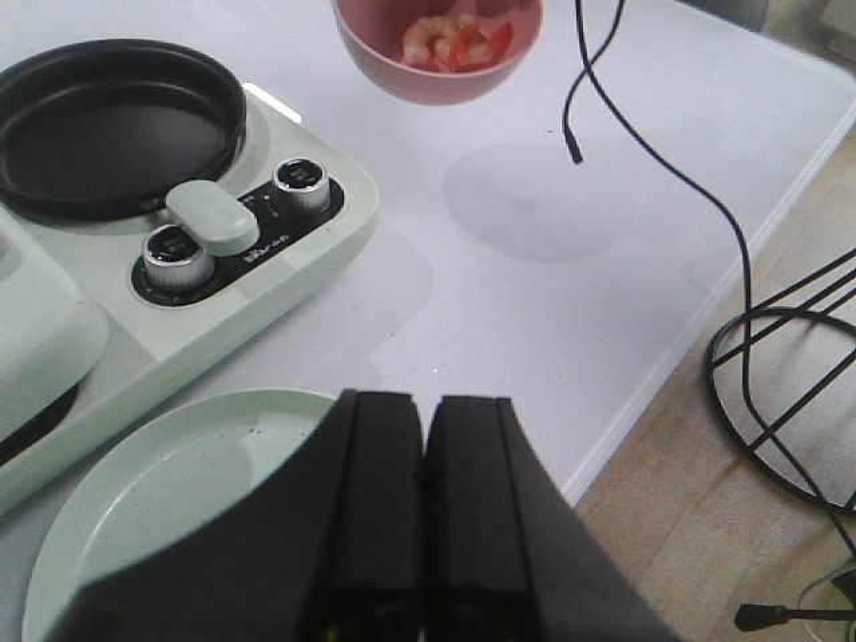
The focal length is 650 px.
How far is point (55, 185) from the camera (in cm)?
39.8
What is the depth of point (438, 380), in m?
0.40
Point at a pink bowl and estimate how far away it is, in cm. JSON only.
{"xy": [372, 26], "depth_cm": 44.3}
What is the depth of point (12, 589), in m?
0.30
